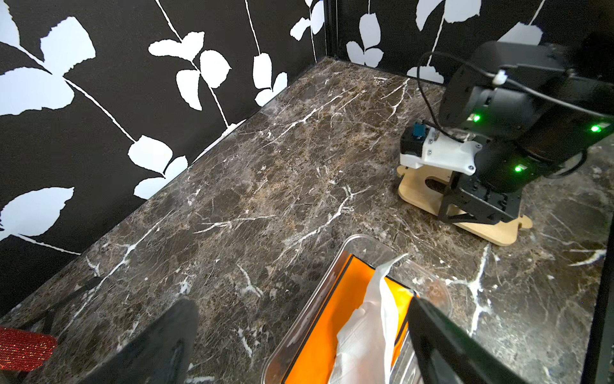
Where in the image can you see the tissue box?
(350, 304)

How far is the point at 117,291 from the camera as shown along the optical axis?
389mm

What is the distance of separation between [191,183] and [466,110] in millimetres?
522

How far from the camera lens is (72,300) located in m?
0.393

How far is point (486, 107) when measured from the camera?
7.14 inches

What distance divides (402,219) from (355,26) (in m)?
0.622

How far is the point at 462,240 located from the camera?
339 mm

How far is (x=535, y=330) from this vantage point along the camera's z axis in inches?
10.49

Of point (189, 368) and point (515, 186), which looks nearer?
point (515, 186)

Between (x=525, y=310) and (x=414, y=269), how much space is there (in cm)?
13.2

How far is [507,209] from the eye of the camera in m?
0.247

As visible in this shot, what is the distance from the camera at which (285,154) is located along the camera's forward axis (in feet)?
1.687

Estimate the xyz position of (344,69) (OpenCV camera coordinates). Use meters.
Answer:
(0.135, -0.344, 0.681)

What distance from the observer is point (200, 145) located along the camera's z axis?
58.2 cm

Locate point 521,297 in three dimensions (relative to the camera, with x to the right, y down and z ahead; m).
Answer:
(0.293, 0.139, 0.286)

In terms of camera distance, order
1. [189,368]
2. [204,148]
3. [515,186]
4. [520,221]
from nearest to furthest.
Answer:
[515,186] → [189,368] → [520,221] → [204,148]

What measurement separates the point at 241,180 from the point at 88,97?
0.979 ft

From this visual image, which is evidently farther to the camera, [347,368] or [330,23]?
[330,23]
